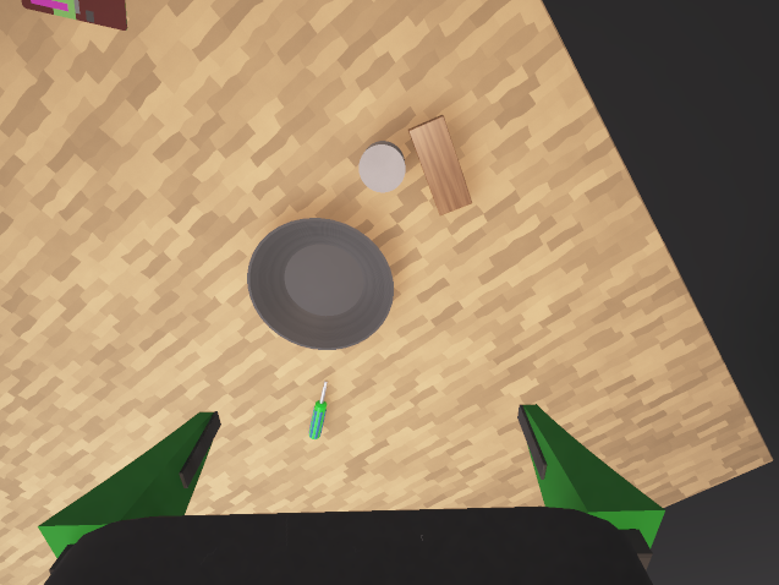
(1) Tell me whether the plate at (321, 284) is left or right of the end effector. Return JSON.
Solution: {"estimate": "left"}
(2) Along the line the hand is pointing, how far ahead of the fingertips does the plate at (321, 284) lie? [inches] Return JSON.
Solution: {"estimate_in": 12.7}
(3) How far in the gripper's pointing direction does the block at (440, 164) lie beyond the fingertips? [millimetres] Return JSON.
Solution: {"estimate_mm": 306}
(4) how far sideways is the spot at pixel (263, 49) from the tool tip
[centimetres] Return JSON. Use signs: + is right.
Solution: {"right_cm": -10.9}
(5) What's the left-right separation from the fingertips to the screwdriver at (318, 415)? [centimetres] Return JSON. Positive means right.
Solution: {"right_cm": -9.4}
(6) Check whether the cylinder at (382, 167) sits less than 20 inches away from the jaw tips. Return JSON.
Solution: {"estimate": true}
